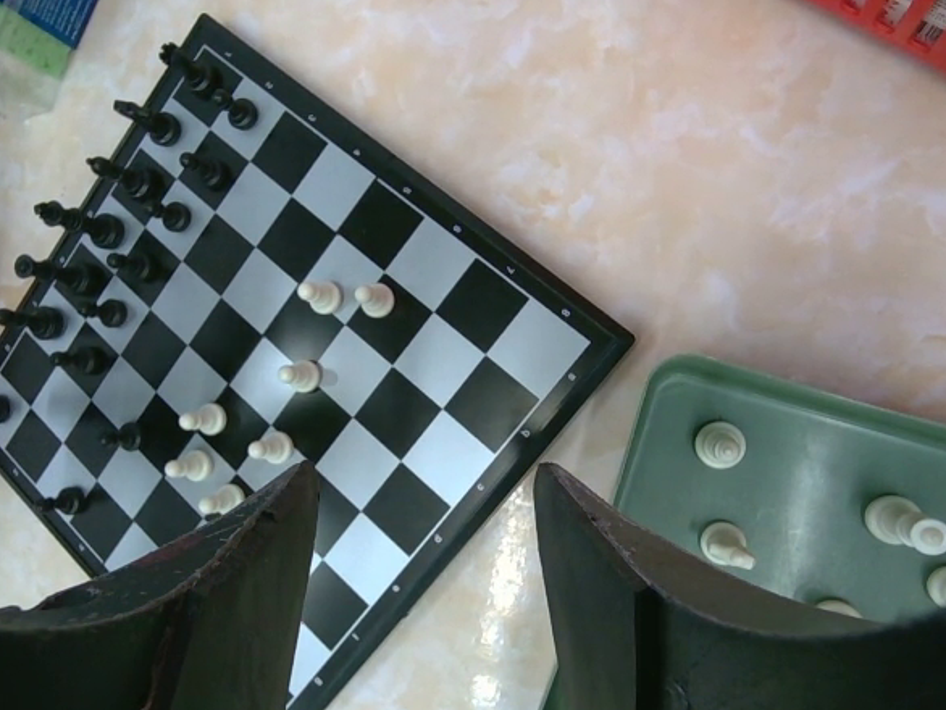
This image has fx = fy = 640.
If only the right half of the picture were kept, would the pale pawn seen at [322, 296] be cropped out? yes
If the pale pawn were shoved to the right across the picture, would it head toward the edge or the middle? the middle
